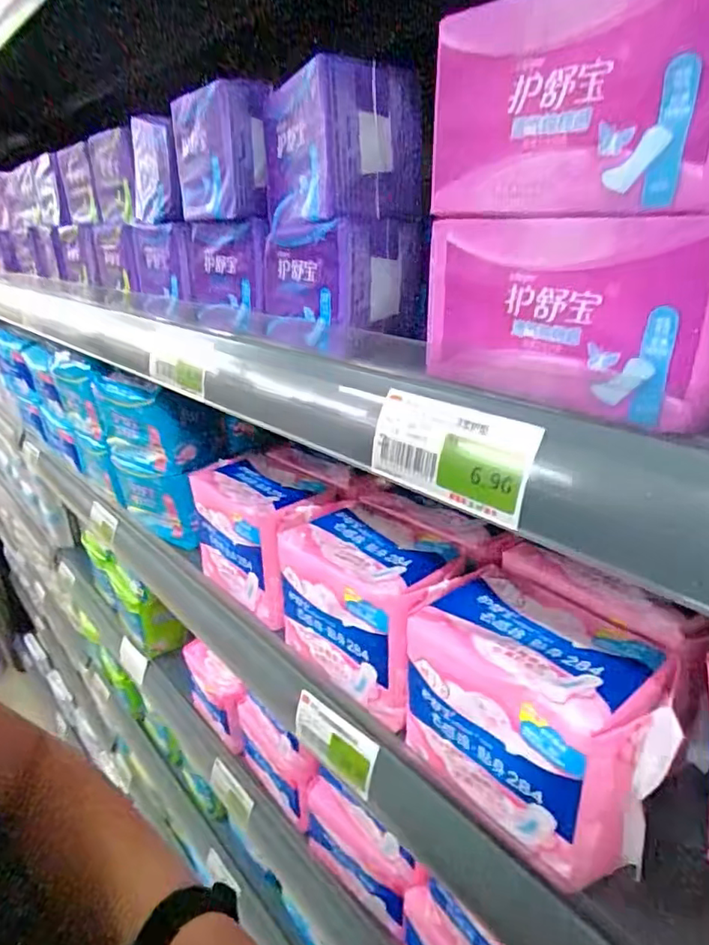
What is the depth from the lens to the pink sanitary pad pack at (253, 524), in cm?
50.8
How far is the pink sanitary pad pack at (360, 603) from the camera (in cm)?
42.1
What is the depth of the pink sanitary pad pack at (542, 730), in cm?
32.4
